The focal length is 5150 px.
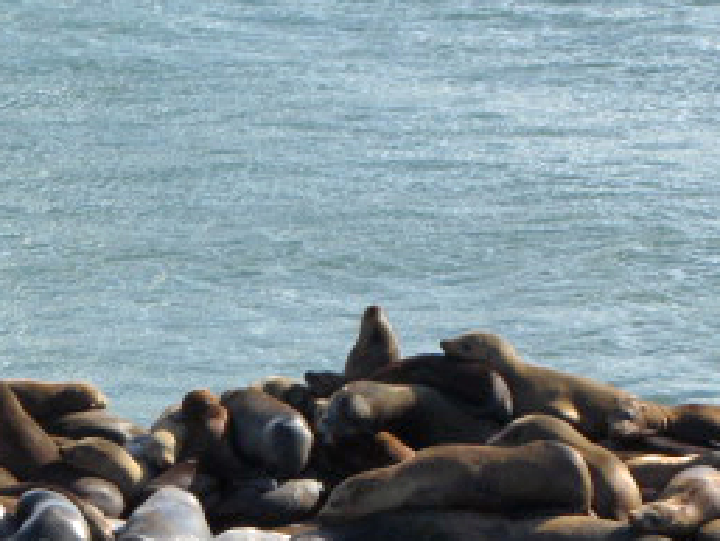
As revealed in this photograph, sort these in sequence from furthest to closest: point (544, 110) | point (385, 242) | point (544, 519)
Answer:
point (544, 110), point (385, 242), point (544, 519)

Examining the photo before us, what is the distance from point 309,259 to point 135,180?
11.4 ft

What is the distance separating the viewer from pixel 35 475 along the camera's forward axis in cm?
2065

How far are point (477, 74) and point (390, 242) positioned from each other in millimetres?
8196

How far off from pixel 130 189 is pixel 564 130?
4278mm

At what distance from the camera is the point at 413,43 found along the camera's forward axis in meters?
43.4

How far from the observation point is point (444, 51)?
141 feet

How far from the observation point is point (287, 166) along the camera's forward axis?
121 ft

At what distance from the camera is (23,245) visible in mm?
33612

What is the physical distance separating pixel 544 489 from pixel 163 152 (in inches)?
719

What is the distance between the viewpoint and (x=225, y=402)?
21159 mm

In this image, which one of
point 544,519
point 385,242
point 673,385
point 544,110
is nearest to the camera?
point 544,519

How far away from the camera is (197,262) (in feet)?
108

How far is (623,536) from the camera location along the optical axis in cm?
1900

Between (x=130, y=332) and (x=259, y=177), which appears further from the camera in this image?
(x=259, y=177)

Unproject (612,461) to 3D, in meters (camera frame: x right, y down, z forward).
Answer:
(0.98, 0.74, 19.98)

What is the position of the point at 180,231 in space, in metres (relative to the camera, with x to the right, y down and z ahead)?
(-1.18, -0.26, 34.00)

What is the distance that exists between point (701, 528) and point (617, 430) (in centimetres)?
193

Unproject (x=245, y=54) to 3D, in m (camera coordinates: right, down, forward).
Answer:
(-0.95, -1.79, 42.71)

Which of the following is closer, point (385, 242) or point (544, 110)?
point (385, 242)

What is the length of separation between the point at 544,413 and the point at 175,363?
7.94 m

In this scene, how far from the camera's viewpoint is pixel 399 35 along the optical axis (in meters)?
44.0

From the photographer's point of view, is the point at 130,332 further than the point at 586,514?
Yes
